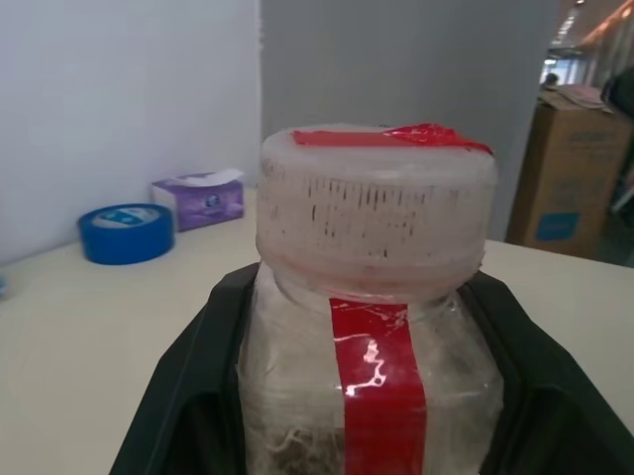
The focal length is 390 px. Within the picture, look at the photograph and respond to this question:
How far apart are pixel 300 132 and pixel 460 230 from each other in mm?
32

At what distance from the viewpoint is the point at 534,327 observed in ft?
0.224

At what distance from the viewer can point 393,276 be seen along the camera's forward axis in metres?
0.062

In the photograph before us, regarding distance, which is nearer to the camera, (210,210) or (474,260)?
(474,260)

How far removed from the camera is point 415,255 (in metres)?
0.060

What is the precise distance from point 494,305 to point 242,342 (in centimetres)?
4.6

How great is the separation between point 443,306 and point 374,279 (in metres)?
0.016

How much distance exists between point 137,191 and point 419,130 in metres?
0.678

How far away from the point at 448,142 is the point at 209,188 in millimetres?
611

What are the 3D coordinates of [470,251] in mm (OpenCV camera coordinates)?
(25, 2, 63)

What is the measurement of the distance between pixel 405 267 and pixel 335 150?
21 millimetres

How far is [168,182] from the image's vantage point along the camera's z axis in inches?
25.76

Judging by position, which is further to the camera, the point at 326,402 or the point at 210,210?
the point at 210,210

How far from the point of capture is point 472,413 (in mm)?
60

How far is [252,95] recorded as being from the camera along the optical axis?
0.848 meters

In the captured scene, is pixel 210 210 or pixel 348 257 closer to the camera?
pixel 348 257

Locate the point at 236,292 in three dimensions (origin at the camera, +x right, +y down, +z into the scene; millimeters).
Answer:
(-15, 10, 75)

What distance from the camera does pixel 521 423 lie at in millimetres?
61

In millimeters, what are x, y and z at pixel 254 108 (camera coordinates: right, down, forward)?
(-137, -288, 859)

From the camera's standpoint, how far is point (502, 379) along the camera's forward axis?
6.2 centimetres

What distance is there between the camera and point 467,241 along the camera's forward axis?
0.201 feet
